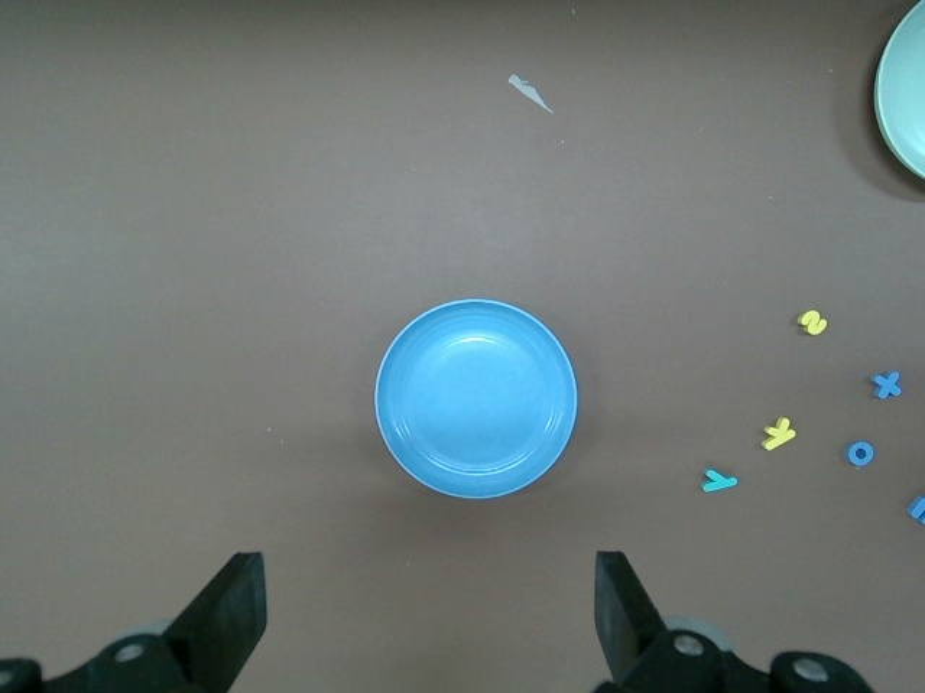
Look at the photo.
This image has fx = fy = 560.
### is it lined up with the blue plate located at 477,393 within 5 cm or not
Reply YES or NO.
YES

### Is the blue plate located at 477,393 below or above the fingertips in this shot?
The blue plate located at 477,393 appears above the fingertips in the shot.

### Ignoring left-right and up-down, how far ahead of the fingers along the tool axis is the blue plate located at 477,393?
About 40.1 cm along the axis.

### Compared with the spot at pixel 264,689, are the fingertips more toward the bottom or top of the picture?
The fingertips are nearer the top of the picture than the spot at pixel 264,689.

